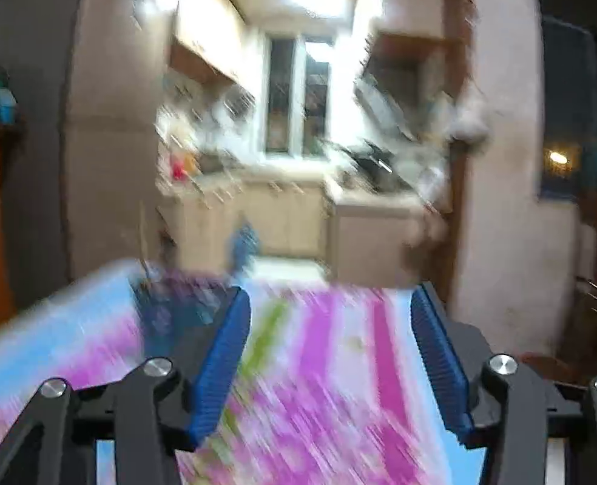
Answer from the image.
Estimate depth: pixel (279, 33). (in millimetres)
3411 mm

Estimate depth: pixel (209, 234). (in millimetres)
2432 mm

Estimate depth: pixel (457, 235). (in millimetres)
1541 mm

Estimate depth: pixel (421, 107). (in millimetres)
2196 mm

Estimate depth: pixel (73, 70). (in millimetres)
851 mm

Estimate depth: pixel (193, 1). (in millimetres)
1974 mm

